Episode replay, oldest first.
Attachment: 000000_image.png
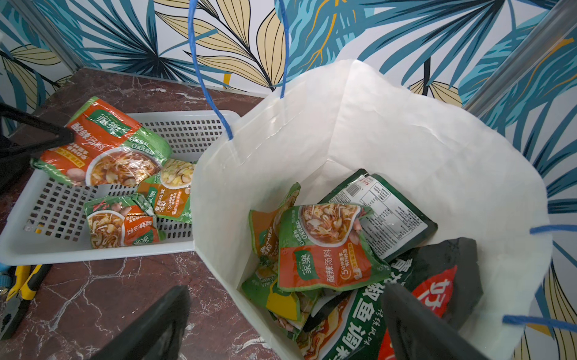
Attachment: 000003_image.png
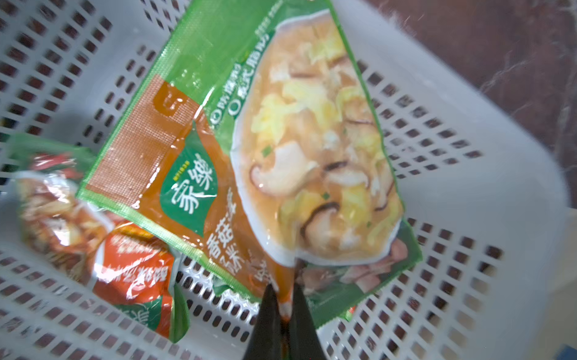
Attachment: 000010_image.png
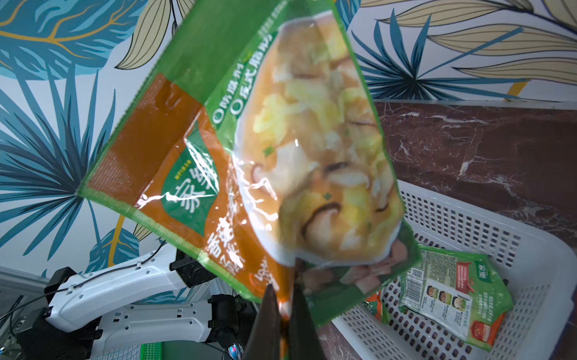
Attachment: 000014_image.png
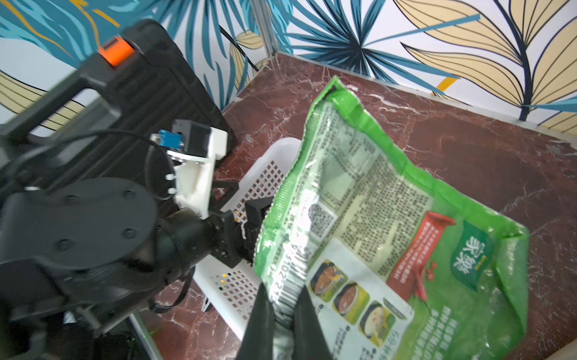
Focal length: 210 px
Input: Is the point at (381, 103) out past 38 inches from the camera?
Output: No
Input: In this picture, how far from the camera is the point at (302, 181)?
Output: 3.7 inches
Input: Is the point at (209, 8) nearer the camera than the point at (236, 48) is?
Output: Yes
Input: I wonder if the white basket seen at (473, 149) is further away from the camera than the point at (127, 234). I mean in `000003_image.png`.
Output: No
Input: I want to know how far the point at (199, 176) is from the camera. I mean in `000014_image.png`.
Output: 8.5 inches
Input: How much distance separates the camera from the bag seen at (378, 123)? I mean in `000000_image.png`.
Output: 11.4 inches
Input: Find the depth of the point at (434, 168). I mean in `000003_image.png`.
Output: 5.9 inches
